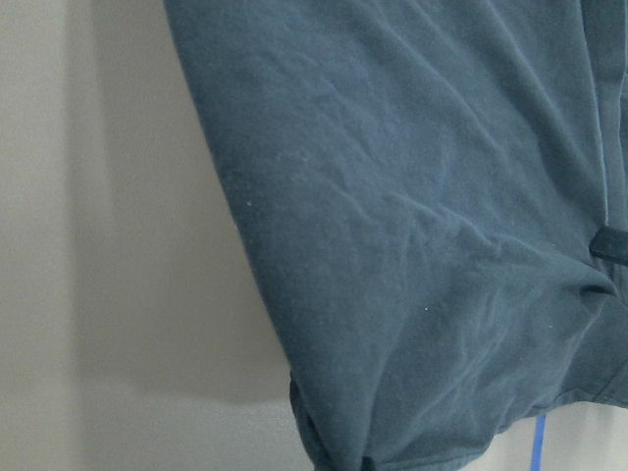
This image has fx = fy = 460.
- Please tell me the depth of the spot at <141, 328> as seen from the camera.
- 18.5 cm
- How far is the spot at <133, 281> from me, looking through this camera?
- 18.3 cm
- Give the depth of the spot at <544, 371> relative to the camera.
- 29.2 cm
